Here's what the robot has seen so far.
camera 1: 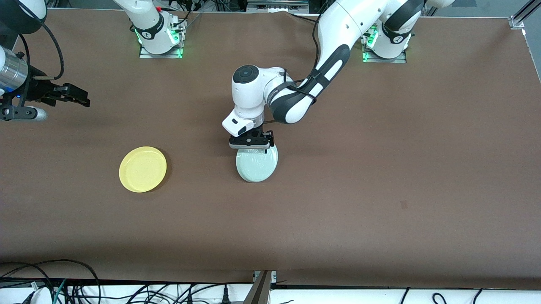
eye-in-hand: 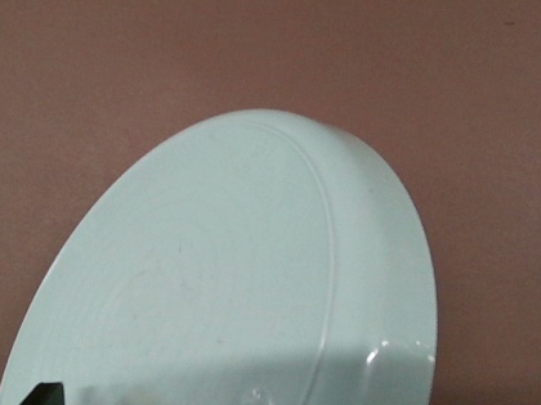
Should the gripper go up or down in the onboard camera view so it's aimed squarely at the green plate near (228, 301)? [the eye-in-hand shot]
up
